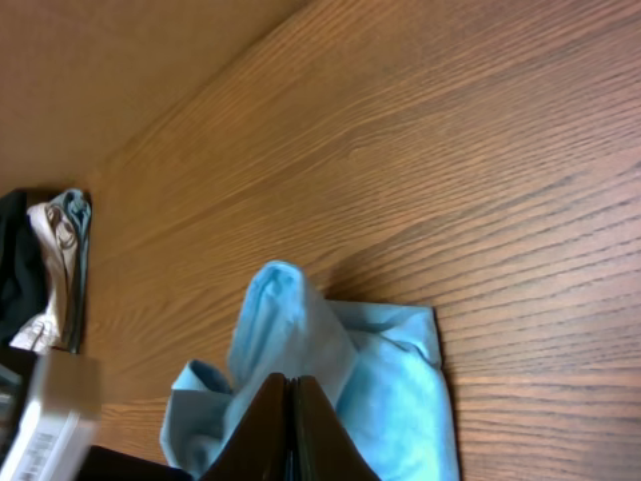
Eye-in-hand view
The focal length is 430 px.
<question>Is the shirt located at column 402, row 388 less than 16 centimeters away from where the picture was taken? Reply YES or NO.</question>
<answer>NO</answer>
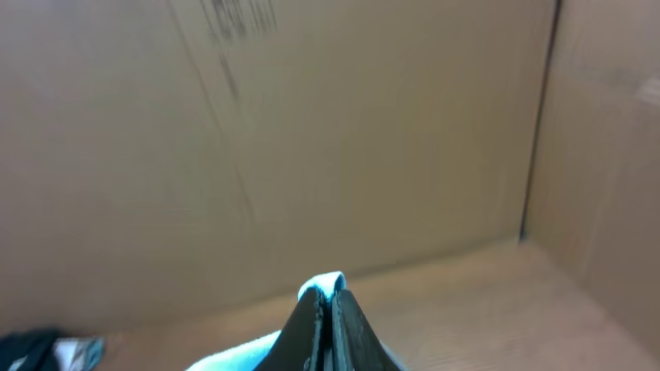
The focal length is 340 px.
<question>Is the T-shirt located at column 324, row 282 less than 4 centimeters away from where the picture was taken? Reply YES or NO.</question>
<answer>NO</answer>
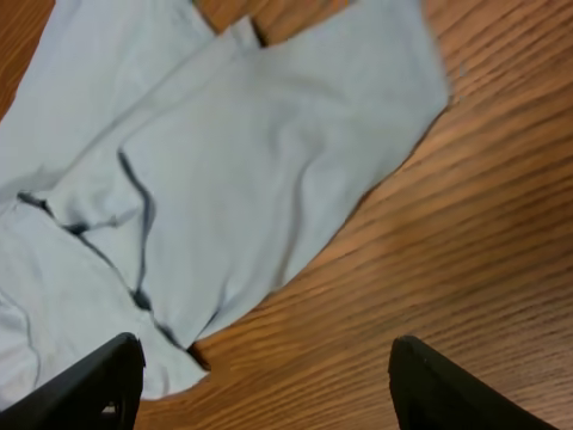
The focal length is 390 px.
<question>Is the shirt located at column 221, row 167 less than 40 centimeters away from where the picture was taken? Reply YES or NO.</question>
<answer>YES</answer>
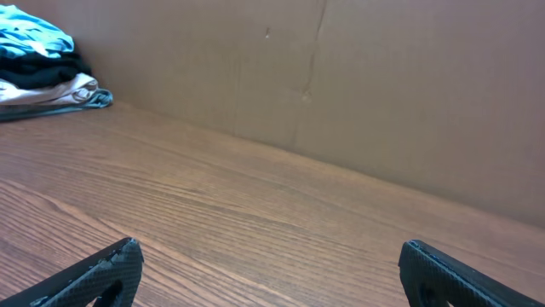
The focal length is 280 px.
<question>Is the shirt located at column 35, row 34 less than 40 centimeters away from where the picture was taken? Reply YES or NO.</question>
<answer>NO</answer>
